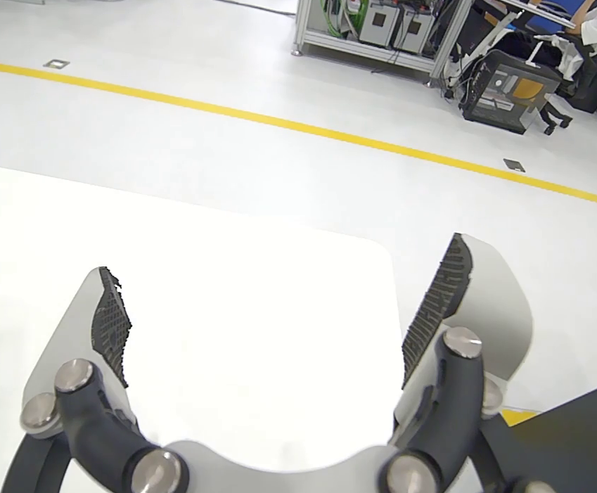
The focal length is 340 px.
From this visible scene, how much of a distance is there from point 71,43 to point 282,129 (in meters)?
1.698

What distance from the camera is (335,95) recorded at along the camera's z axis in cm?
231.2

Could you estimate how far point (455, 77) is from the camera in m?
2.570

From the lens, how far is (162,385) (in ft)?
0.931

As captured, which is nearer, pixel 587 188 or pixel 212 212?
pixel 212 212

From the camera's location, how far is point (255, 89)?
2177 millimetres

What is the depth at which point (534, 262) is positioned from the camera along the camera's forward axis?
4.983 feet

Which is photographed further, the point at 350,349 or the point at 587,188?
the point at 587,188

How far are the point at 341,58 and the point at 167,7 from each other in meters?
1.679

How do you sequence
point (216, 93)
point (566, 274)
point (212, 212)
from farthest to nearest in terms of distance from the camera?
point (216, 93) → point (566, 274) → point (212, 212)

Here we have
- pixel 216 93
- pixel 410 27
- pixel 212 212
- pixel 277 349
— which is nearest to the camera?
pixel 277 349

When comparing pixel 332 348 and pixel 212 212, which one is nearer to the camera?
pixel 332 348

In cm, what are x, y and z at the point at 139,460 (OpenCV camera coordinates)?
(-2.9, 3.9, 5.8)

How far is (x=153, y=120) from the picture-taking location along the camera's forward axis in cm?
175.7

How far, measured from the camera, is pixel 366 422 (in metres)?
0.291

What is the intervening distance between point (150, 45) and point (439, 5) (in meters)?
2.460

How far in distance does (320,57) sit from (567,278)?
235.8cm

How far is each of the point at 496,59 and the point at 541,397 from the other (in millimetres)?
2170

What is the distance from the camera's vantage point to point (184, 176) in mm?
1498

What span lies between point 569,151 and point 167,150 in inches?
108.47

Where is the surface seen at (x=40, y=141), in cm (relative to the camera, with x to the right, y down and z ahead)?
(-120.3, -48.1, 151.0)

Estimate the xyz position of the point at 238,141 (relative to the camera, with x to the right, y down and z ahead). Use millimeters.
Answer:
(-328, -535, 1750)

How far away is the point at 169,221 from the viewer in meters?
0.413
